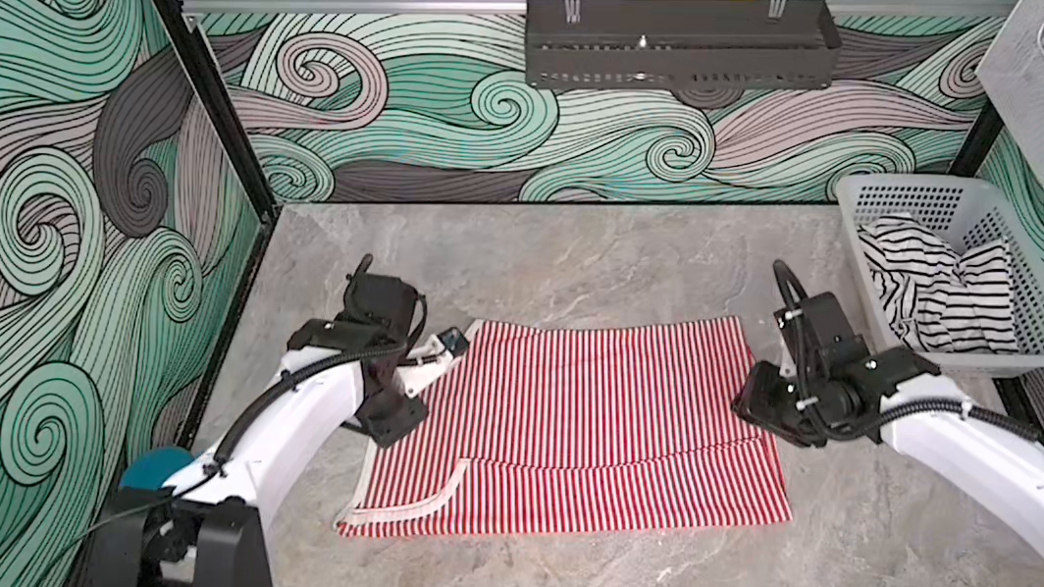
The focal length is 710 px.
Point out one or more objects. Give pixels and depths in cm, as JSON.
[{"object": "black white striped tank top", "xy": [938, 296], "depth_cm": 106.0}]
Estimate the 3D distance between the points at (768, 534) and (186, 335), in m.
0.85
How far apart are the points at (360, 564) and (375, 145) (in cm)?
63.4
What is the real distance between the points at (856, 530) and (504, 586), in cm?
43.3
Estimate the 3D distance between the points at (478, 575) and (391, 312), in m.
0.35
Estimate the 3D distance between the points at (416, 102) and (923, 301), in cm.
83.5
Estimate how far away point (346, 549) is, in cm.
86.6
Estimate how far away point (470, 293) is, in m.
1.11
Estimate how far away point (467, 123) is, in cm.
115.6
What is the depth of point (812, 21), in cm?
97.2
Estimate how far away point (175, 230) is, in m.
1.01
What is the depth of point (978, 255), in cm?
108.0
